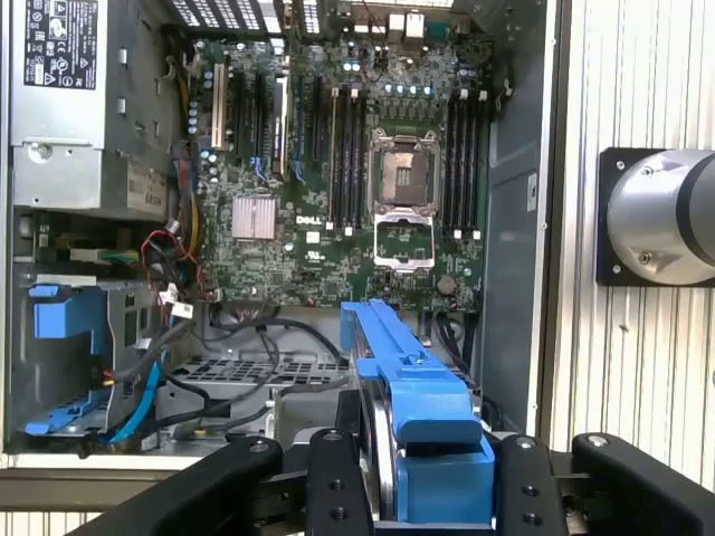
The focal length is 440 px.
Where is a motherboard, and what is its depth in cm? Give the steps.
Pixel: (341, 147)
Edges: (332, 306), (341, 36)
Apparent size = sqrt((341 - 332)^2 + (306 - 36)^2) = 270 px
Physical size ≈ 28.8 cm
Depth = focal length * physical size / apparent size = 440 * 28.8 / 270 = 46.9 cm
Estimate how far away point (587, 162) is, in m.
0.505
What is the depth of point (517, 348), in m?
0.366
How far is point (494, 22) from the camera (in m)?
0.411
